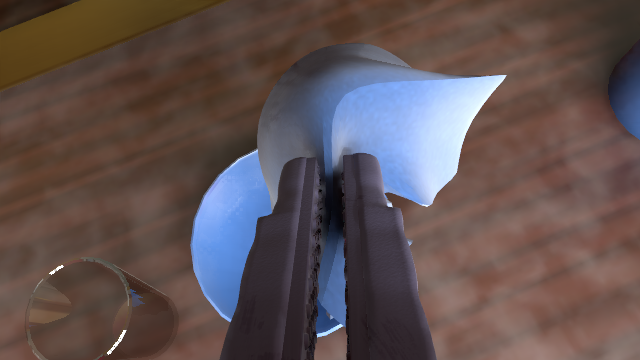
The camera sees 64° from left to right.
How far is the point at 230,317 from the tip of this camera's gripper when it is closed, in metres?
0.247

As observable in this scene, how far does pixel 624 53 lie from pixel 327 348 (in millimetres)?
393

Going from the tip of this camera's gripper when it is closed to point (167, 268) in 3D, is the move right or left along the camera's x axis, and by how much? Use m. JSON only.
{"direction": "left", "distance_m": 0.140}

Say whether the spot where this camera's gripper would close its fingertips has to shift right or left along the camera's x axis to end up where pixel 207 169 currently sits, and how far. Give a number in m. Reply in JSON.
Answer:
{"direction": "left", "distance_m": 0.111}

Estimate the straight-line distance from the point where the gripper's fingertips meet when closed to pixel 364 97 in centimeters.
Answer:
2.9

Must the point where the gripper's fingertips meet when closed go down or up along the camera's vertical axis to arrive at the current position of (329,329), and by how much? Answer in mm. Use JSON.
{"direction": "down", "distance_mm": 108}

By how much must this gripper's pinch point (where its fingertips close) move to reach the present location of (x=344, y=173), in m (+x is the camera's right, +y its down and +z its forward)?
(0.003, -0.002, -0.017)

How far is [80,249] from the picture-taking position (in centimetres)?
47.5

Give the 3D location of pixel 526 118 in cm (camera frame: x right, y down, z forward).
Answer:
(19.3, -5.7, 48.1)

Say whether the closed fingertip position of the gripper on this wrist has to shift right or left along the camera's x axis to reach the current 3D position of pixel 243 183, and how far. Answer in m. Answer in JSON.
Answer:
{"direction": "left", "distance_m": 0.068}

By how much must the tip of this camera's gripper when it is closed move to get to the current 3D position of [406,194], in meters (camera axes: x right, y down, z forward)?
(0.028, 0.006, 0.023)

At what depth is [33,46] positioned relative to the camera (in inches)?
17.20

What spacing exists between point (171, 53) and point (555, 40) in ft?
1.276

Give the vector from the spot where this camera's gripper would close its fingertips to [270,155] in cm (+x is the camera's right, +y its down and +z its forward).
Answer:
(-2.5, -1.0, 5.2)

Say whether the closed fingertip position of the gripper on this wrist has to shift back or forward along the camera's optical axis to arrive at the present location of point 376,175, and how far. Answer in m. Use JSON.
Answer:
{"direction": "back", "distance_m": 0.020}

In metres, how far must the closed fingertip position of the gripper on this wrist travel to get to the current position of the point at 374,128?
0.025

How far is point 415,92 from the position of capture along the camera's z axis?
17.8 centimetres

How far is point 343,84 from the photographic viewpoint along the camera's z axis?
16.8 cm

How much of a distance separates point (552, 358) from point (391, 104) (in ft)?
1.079

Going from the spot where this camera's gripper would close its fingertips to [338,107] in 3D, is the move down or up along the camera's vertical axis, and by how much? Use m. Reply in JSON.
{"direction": "up", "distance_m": 0.023}
